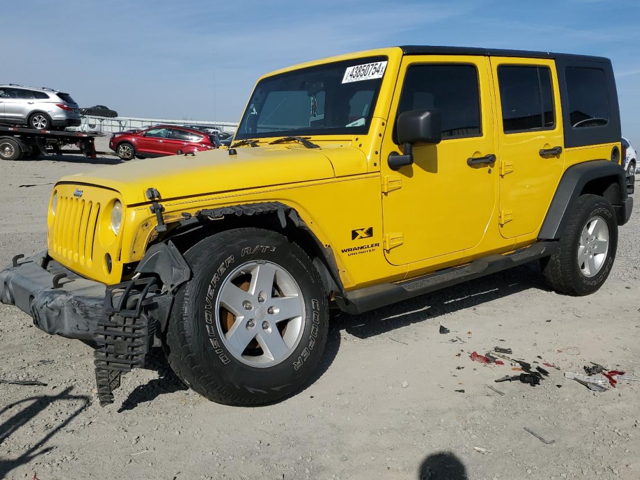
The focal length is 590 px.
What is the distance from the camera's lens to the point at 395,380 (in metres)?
3.84

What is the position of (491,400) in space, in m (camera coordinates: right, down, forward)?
(1.05, 0.98, 3.56)

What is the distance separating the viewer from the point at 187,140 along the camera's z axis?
22312mm

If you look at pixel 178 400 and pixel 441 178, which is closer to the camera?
pixel 178 400

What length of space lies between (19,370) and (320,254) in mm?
2091

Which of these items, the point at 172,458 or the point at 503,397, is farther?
the point at 503,397

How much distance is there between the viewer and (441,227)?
4.32 metres

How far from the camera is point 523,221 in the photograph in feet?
16.5

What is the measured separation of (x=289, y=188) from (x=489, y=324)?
2.34m

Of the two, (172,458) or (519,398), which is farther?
(519,398)

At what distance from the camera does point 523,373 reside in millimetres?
3936

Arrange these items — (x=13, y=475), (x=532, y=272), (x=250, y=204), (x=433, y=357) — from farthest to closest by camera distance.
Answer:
(x=532, y=272), (x=433, y=357), (x=250, y=204), (x=13, y=475)

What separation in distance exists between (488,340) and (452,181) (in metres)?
1.28

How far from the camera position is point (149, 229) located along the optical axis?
315 centimetres

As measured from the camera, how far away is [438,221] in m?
4.29

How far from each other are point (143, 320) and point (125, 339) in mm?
127

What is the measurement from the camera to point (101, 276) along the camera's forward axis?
3.30m

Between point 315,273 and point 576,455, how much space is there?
1760 millimetres

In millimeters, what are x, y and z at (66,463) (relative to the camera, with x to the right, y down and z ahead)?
(-1222, 1078, 2878)

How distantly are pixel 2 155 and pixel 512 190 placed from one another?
17028 millimetres

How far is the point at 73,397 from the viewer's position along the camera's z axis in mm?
3545

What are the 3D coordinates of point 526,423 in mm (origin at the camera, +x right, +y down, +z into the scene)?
(1158, 1030, 3280)

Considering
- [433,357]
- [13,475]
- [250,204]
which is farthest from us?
[433,357]
